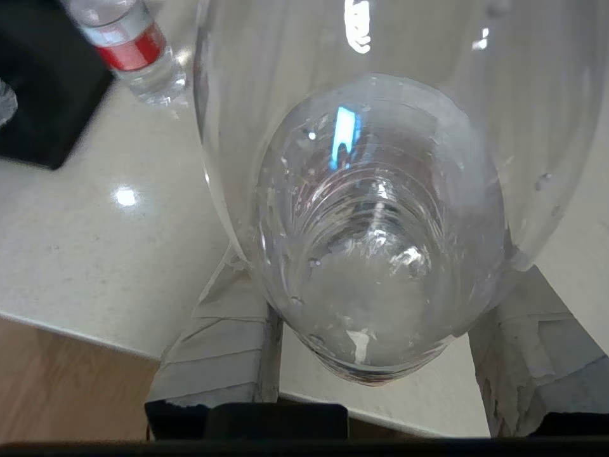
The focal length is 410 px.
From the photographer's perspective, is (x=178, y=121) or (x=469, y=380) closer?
(x=469, y=380)

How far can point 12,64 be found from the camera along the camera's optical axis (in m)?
0.481

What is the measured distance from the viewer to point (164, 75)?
0.432m

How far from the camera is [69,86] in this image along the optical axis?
0.466m

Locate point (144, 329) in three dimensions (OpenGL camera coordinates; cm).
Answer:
(-13.4, -8.5, -35.4)

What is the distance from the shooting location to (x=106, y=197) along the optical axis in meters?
0.409

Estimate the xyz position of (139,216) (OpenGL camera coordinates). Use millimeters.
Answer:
(-155, 12, -397)

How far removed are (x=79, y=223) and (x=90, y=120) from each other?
0.124m

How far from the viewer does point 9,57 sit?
1.589 feet

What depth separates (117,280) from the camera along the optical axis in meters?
0.374

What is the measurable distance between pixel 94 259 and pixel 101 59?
24.2 centimetres

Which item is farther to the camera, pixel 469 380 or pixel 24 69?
pixel 24 69

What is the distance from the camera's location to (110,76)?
18.64 inches

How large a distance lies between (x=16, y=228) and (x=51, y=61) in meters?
0.205

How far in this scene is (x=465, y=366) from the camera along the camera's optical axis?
1.006ft

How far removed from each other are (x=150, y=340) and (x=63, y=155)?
0.220 m

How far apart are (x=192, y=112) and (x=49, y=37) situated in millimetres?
211

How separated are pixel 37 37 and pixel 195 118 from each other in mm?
232

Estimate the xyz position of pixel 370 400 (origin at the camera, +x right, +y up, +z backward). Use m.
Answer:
(0.051, -0.133, -0.310)

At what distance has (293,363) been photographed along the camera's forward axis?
1.066 ft
